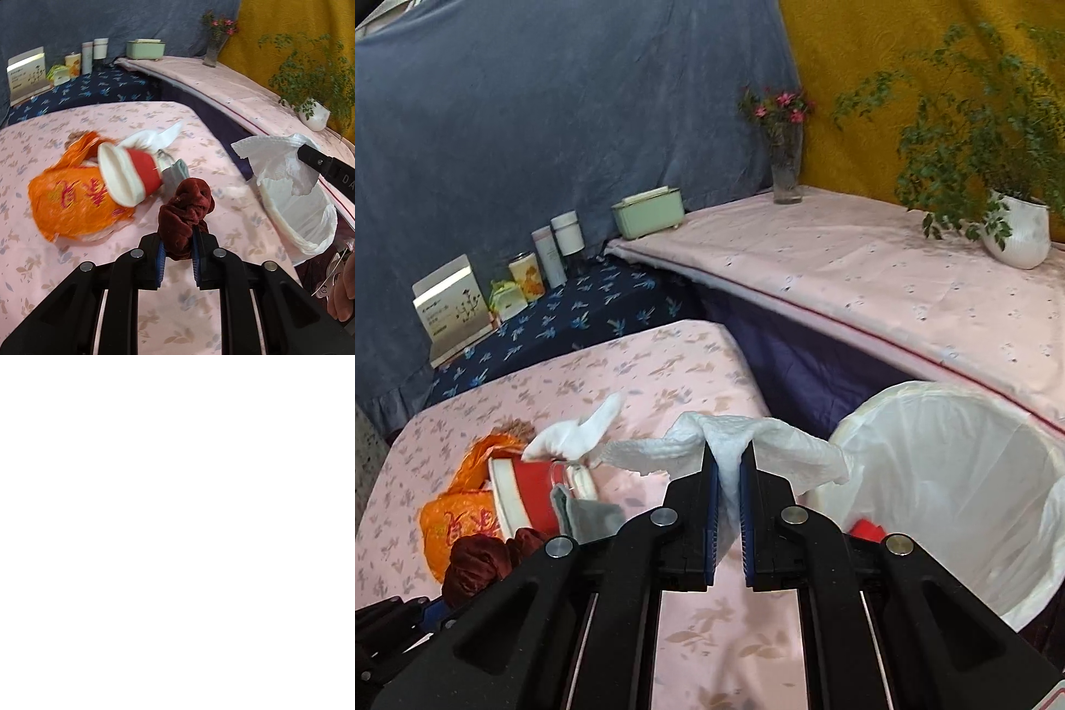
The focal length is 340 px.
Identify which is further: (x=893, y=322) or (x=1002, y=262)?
(x=1002, y=262)

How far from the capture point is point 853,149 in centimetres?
86.0

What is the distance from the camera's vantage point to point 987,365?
259 millimetres

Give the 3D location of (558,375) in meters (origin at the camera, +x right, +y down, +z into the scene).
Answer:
(-0.224, 0.029, 0.467)

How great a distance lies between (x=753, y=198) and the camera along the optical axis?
3.566 ft

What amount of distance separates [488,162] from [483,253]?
276 mm

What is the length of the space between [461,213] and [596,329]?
1.893 ft

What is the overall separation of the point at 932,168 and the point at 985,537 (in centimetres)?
55.9

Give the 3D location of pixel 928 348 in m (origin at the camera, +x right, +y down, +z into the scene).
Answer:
(0.231, -0.009, 0.306)

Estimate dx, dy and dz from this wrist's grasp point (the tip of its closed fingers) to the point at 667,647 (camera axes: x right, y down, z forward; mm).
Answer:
(-41, 155, 36)

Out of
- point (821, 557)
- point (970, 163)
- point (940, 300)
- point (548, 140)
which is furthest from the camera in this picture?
point (548, 140)

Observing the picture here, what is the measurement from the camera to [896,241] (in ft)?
1.908

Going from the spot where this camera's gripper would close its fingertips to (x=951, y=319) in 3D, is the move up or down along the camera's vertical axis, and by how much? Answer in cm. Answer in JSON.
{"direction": "up", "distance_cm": 8.7}

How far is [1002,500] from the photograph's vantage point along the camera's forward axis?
0.237 meters

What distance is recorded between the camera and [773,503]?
0.273ft

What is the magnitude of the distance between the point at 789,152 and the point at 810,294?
0.795 metres

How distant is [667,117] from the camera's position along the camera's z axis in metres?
0.886

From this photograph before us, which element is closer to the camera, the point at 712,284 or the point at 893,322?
the point at 893,322

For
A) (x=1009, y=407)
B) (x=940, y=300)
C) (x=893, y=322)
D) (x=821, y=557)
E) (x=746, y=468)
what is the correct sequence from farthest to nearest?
(x=940, y=300) → (x=893, y=322) → (x=1009, y=407) → (x=746, y=468) → (x=821, y=557)

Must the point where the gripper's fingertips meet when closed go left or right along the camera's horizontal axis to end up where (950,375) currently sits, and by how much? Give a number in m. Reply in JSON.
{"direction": "right", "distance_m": 0.239}

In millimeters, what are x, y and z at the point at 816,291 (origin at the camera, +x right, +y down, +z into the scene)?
(142, -85, 433)

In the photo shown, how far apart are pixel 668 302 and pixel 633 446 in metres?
0.739

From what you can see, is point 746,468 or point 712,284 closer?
point 746,468

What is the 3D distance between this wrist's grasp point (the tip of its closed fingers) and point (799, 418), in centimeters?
71.4

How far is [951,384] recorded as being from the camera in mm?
283

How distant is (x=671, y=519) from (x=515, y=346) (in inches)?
28.89

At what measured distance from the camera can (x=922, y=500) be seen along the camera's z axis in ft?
1.110
